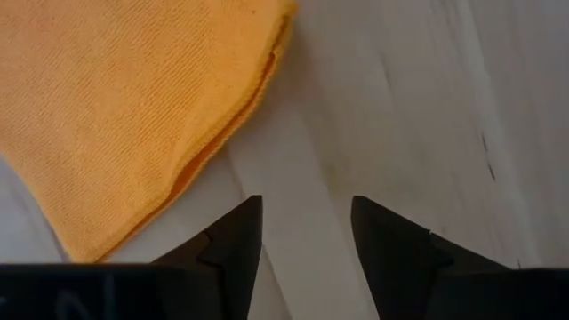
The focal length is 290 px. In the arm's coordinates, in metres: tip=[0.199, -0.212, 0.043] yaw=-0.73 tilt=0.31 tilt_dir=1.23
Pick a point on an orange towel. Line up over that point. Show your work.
Orange towel: at (135, 76)
Spot straight below the gripper: (316, 191)
Offset right in the picture ≈ -0.100 m
Offset up in the picture ≈ 0.066 m
Picture right, in the arm's axes = (cos(yaw), sin(yaw)) = (cos(-0.73), sin(-0.73)) = (0.745, -0.667)
Picture up, in the arm's axes = (-sin(yaw), cos(yaw)) = (0.667, 0.745)
Move = offset right × picture right + offset up × picture up = -0.100 × (0.745, -0.667) + 0.066 × (0.667, 0.745) = (-0.030, 0.116) m
New position = tip + move = (0.199, -0.212) + (-0.030, 0.116) = (0.169, -0.096) m
Distance to move = √((-0.030)² + 0.116²) = 0.120 m
Lined up before moving (within 0.02 m)? 0.120 ≥ 0.02, so no
